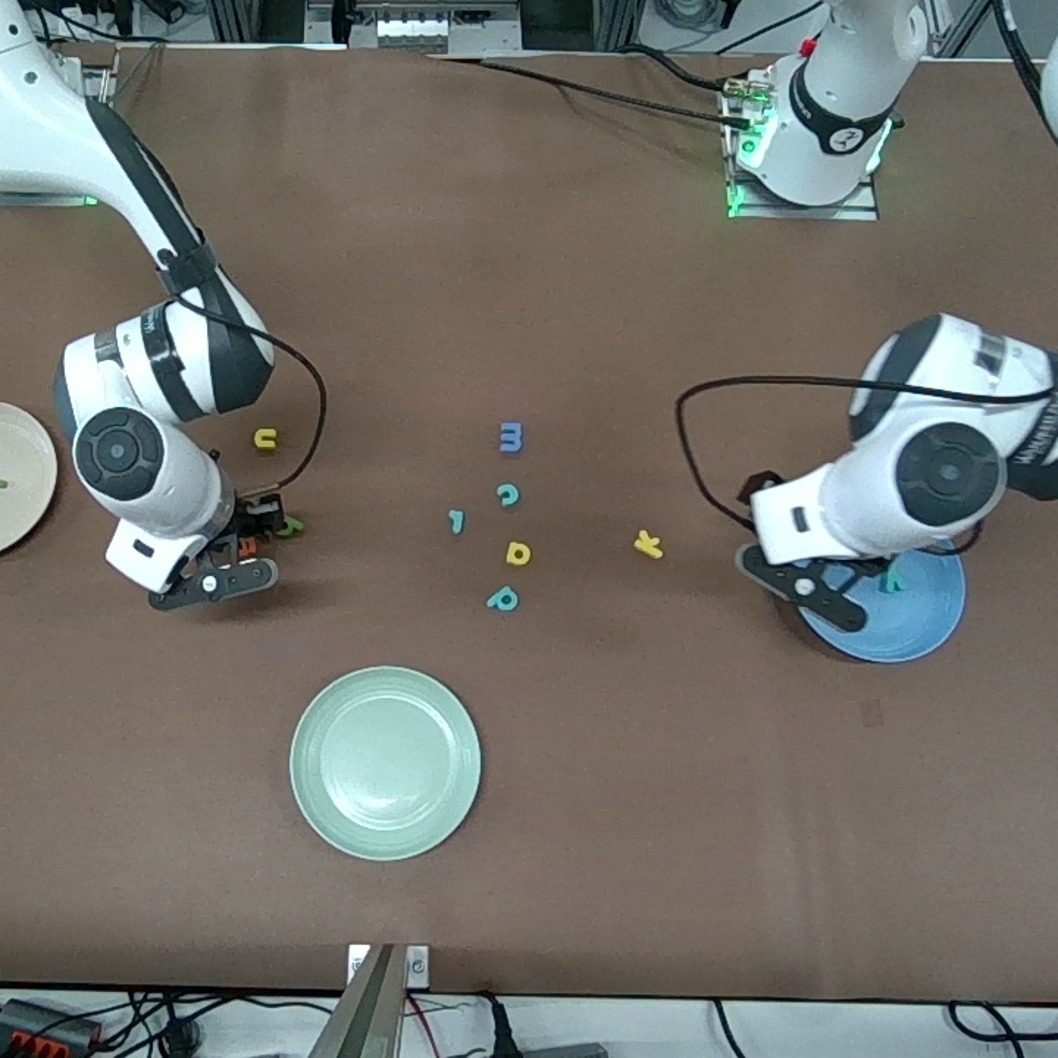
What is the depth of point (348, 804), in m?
1.01
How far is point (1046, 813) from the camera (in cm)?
101.2
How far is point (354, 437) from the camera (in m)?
1.16
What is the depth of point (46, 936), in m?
0.97
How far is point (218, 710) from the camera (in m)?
1.05
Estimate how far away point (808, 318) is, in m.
1.20
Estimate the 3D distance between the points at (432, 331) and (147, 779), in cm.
62.8
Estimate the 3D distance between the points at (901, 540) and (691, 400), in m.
0.51
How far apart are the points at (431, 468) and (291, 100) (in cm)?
56.8
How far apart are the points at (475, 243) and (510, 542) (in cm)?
40.3
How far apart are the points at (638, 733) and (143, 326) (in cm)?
66.0
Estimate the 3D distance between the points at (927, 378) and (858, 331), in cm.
57.0
